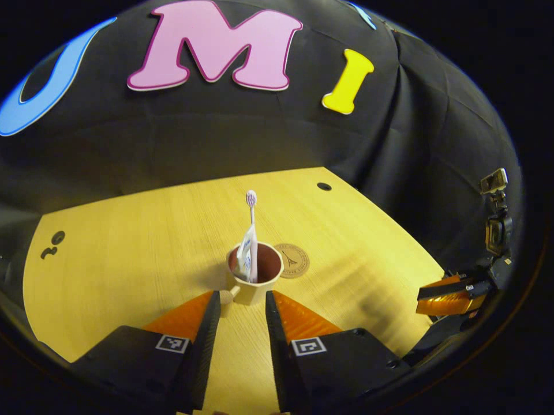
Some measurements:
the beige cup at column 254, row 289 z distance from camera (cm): 20
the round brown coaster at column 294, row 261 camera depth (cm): 36
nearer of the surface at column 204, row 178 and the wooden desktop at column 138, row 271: wooden desktop at column 138, row 271
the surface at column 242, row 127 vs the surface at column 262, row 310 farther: surface at column 242, row 127
